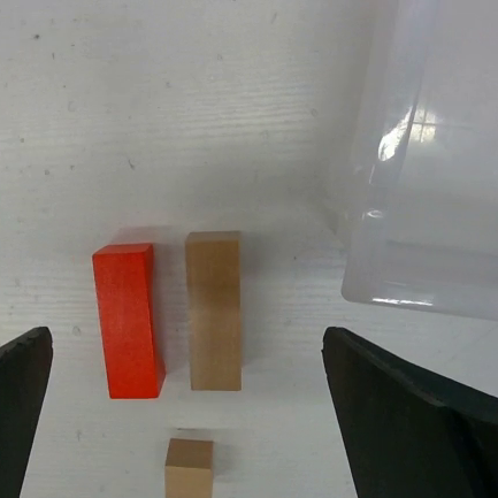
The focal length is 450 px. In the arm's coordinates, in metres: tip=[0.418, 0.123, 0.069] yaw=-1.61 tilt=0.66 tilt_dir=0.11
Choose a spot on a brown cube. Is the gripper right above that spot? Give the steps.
Brown cube: pixel (191, 472)
Spot straight below the gripper: (206, 284)
Error right in the picture ≈ -0.008 m
Error up in the picture ≈ -0.102 m
Picture right, in the arm's axes = (cos(yaw), sin(yaw)) = (cos(-1.61), sin(-1.61)) = (-0.039, -0.999)
Picture up, in the arm's axes = (-sin(yaw), cos(yaw)) = (0.999, -0.039)
Move = error right × picture right + error up × picture up = -0.008 × (-0.039, -0.999) + (-0.102) × (0.999, -0.039) = (-0.102, 0.012) m
Target = tip + move = (0.418, 0.123) + (-0.102, 0.012) = (0.316, 0.135) m
Length of the move = √((-0.102)² + 0.012²) = 0.103 m
Lined up (within 0.02 m)? 0.103 ≥ 0.02, so no
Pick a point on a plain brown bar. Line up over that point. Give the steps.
Plain brown bar: pixel (214, 311)
Spot straight below the gripper: (206, 284)
Error right in the picture ≈ 0.004 m
Error up in the picture ≈ -0.013 m
Picture right, in the arm's axes = (cos(yaw), sin(yaw)) = (cos(-1.61), sin(-1.61)) = (-0.039, -0.999)
Picture up, in the arm's axes = (-sin(yaw), cos(yaw)) = (0.999, -0.039)
Move = error right × picture right + error up × picture up = 0.004 × (-0.039, -0.999) + (-0.013) × (0.999, -0.039) = (-0.013, -0.003) m
Target = tip + move = (0.418, 0.123) + (-0.013, -0.003) = (0.405, 0.120) m
Length of the move = √((-0.013)² + (-0.003)²) = 0.013 m
Lined up before moving (within 0.02 m)? 0.013 < 0.02, so yes
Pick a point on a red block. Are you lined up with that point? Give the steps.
Red block: pixel (129, 320)
Spot straight below the gripper: (206, 284)
Error right in the picture ≈ -0.036 m
Error up in the picture ≈ -0.018 m
Picture right, in the arm's axes = (cos(yaw), sin(yaw)) = (cos(-1.61), sin(-1.61)) = (-0.039, -0.999)
Picture up, in the arm's axes = (-sin(yaw), cos(yaw)) = (0.999, -0.039)
Move = error right × picture right + error up × picture up = -0.036 × (-0.039, -0.999) + (-0.018) × (0.999, -0.039) = (-0.017, 0.037) m
Target = tip + move = (0.418, 0.123) + (-0.017, 0.037) = (0.401, 0.160) m
Length of the move = √((-0.017)² + 0.037²) = 0.041 m
Lined up (within 0.02 m)? 0.041 ≥ 0.02, so no
